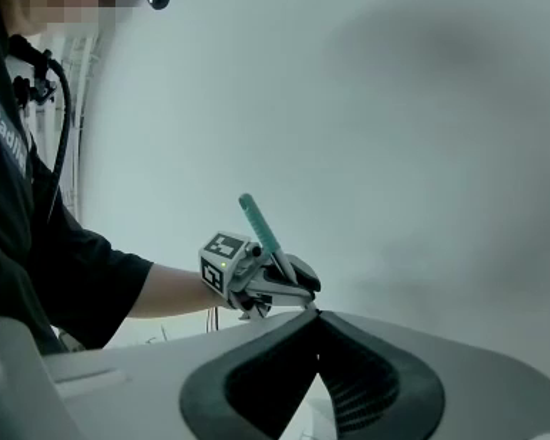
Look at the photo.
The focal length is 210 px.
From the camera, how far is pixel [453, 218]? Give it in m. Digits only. 0.300
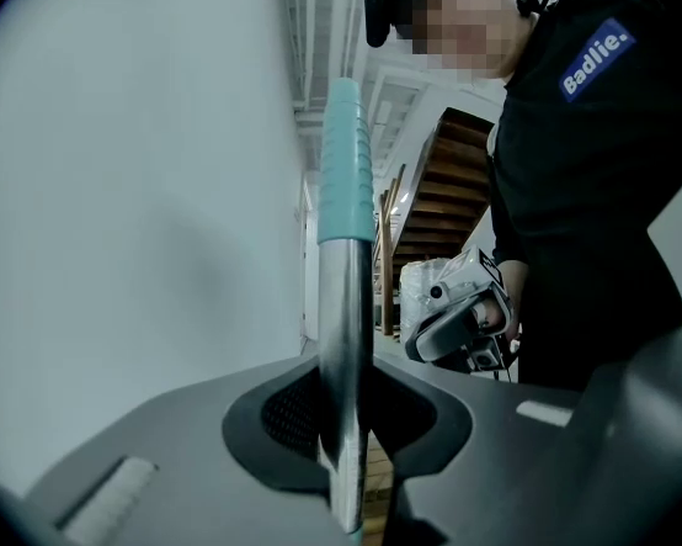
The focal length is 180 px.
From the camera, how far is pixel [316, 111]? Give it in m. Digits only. 1.224
